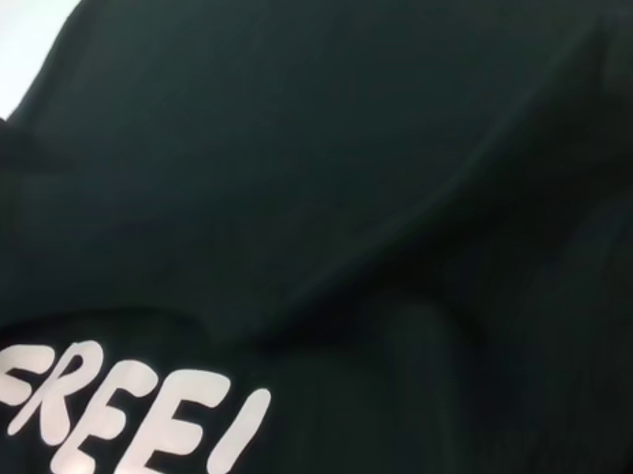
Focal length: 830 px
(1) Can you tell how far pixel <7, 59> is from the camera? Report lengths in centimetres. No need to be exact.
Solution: Its depth is about 67 cm.
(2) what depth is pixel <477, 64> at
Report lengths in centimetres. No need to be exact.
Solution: Depth: 35 cm.
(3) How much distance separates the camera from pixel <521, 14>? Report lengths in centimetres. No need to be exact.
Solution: Depth: 35 cm.
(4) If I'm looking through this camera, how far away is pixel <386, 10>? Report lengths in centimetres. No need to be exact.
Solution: About 40 cm.
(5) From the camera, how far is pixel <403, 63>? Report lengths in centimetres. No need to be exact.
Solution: It's about 37 cm away.
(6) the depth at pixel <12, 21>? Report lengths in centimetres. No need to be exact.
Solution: Roughly 72 cm from the viewpoint.
